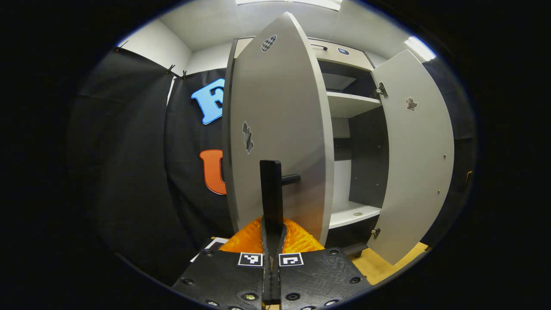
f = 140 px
the handle seen at (271, 189) / the spot at pixel (369, 148) distance ... 18.8 inches.
the spot at pixel (363, 146) vs the handle seen at (271, 189) closest ... The handle seen at (271, 189).
nearest pick (the spot at pixel (173, 132), the spot at pixel (364, 122)) ... The spot at pixel (364, 122).
estimated 3D distance, the spot at pixel (182, 209) to the spot at pixel (364, 122) ... 44.8 inches.
lens-to-spot at pixel (369, 148) distance ... 16.6 inches.
